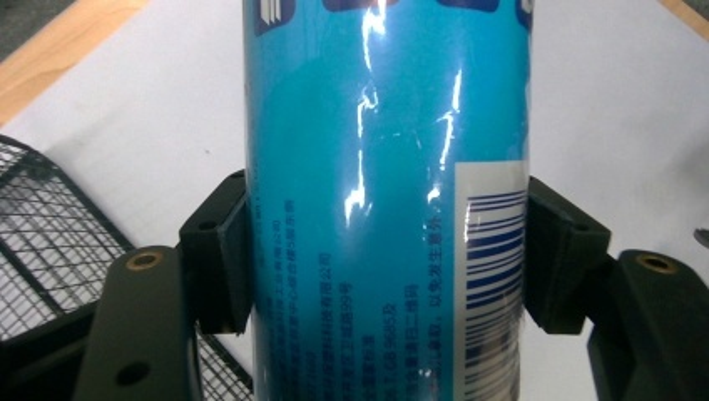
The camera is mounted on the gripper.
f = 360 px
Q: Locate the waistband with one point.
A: not in this picture
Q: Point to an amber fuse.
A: can't see any amber fuse
